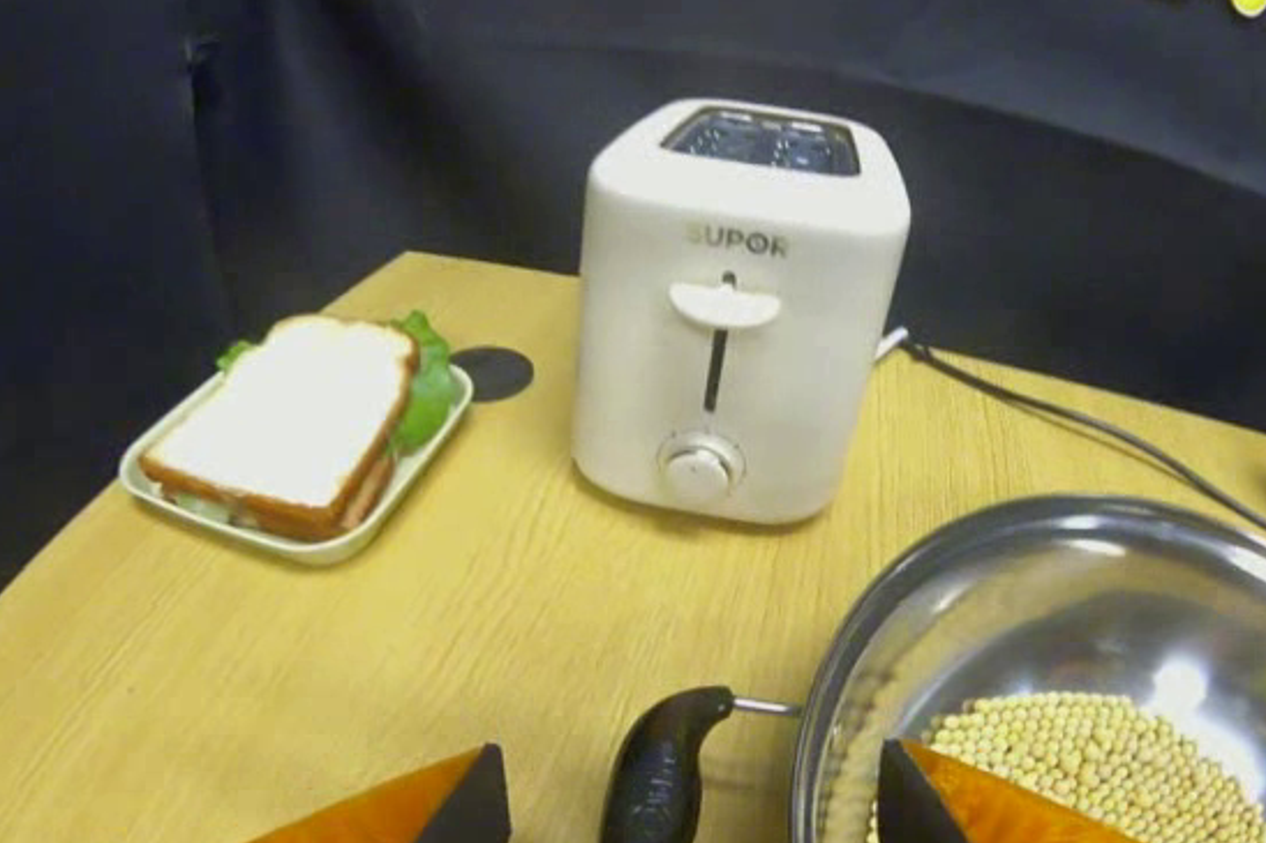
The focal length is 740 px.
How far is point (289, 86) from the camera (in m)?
0.47
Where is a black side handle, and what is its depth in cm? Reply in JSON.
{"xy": [652, 793], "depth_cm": 14.0}
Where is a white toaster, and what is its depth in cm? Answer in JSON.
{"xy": [745, 192], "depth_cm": 23.1}
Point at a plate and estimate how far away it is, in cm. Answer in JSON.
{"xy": [158, 500], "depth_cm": 24.3}
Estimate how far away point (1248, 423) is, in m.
0.58
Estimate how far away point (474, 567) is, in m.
0.27
